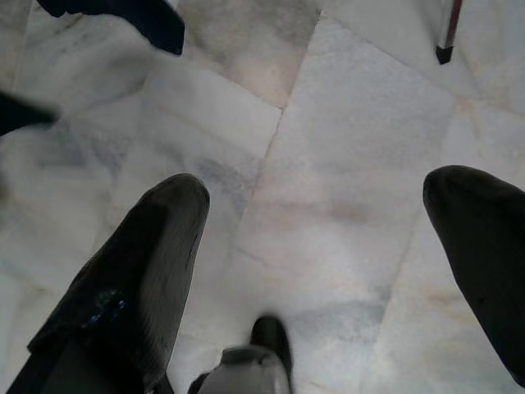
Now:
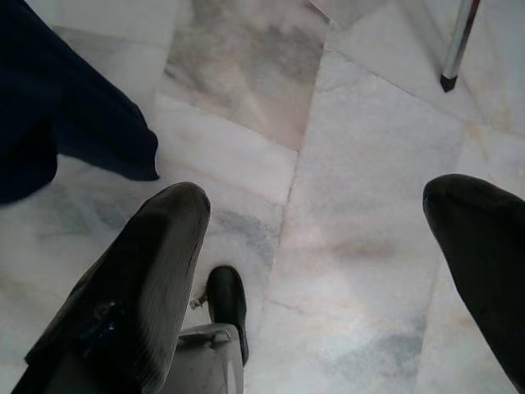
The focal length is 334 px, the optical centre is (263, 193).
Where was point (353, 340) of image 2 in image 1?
[313, 298]
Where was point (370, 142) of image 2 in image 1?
[355, 107]
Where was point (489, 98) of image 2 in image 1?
[488, 73]
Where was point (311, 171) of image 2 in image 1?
[292, 129]
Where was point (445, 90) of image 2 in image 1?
[441, 62]
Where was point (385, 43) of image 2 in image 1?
[383, 12]
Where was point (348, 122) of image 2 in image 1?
[335, 86]
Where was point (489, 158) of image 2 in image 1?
[480, 134]
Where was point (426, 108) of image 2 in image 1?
[418, 79]
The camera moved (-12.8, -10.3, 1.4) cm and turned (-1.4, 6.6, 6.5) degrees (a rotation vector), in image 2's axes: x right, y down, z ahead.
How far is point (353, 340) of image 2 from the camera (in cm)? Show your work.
In image 1: (313, 298)
Lens distortion: small
With the camera's turn undone = (313, 298) rotated by (1.4, -6.6, -6.5) degrees = (285, 284)
Parallax in x = 285 - 353 = -68 px
Pixels from centre = 285 - 263 = 22 px
Depth = (focal length · move right - pixels from centre · move ahead) / parallax = (334 · (-12.8) - 22 · 1.4) / (-68) = (-4275.2 - 30.8) / (-68) = -4306 / (-68) = 63.3 cm
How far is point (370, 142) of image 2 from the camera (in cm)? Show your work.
In image 1: (355, 107)
Lens distortion: small
With the camera's turn undone = (355, 107) rotated by (1.4, -6.6, -6.5) degrees = (305, 93)
Parallax in x = 305 - 370 = -65 px
Pixels from centre = 305 - 263 = 42 px
Depth = (focal length · move right - pixels from centre · move ahead) / parallax = (334 · (-12.8) - 42 · 1.4) / (-65) = (-4275.2 - 58.8) / (-65) = -4334 / (-65) = 66.7 cm
